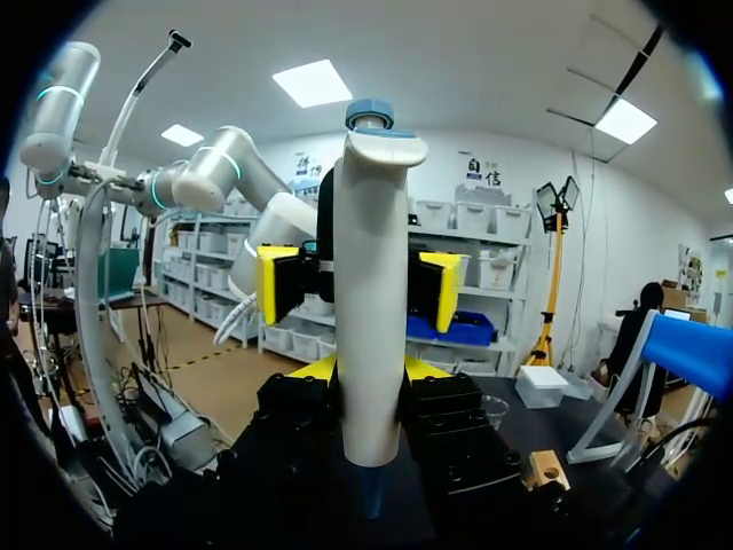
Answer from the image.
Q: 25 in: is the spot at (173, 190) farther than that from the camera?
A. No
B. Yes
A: A
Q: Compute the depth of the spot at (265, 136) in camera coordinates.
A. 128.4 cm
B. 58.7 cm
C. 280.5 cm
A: C
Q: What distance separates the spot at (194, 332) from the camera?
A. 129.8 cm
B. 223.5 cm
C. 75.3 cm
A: B
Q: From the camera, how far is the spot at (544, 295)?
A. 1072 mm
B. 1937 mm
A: B
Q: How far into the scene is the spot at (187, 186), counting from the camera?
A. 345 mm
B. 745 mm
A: A
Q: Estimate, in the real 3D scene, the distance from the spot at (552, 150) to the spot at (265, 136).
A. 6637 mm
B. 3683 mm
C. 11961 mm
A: B
